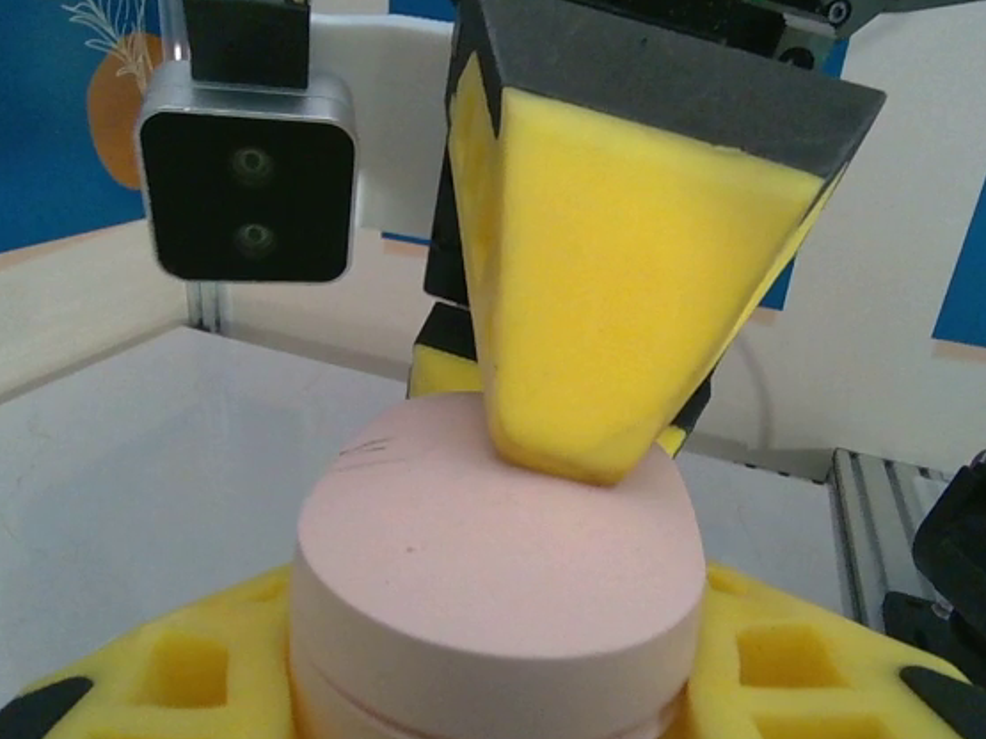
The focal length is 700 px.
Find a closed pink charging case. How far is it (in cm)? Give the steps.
Pixel: (500, 562)
Edge pixels: (292, 579), (704, 579)
Size in pixels = 704 - 292 = 412 px
Actual size ≈ 3.5 cm
Depth = focal length · actual size / size in pixels = 700 · 3.5 / 412 = 5.9 cm
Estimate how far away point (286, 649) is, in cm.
6.6
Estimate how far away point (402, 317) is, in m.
0.797
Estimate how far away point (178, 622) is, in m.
0.070
